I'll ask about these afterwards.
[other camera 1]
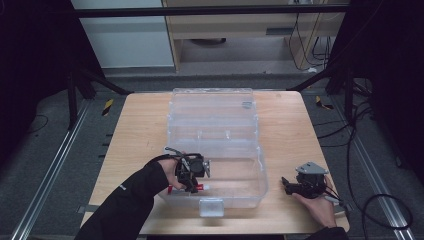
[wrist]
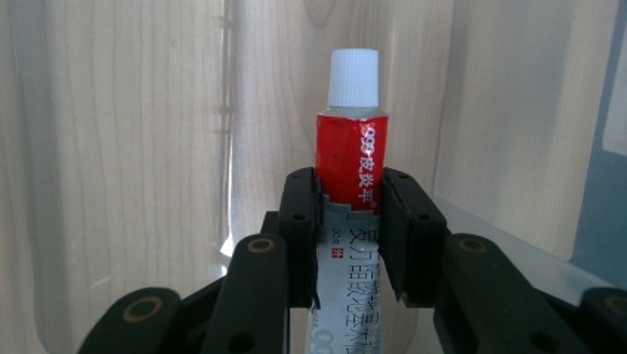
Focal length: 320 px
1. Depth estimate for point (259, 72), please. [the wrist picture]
It's about 13.0 centimeters away.
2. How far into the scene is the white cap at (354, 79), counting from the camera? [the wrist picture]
It's 9.1 centimeters away.
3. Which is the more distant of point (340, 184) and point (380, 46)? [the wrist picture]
Point (380, 46), by depth.
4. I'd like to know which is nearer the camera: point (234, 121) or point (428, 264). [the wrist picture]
Point (428, 264), it seems.
